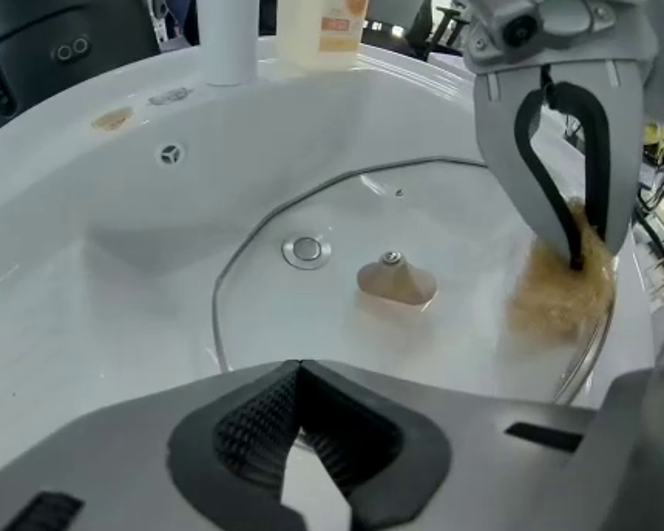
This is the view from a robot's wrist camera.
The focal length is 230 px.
In the comparison between the drain near (304, 250) and point (110, 357), the closer to the camera is point (110, 357).
The straight-line distance between the drain near (304, 250) and the lid near (467, 263) is 20.6 centimetres.
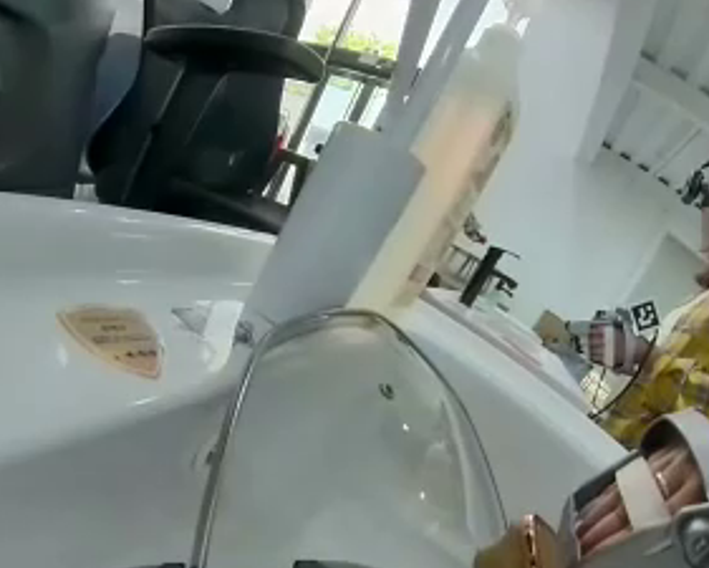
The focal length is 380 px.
In the comparison between the white bottle near (440, 165) and point (218, 36), the closer to the camera is the white bottle near (440, 165).
The straight-line distance between point (541, 122) and point (74, 354) is 449.8 centimetres.
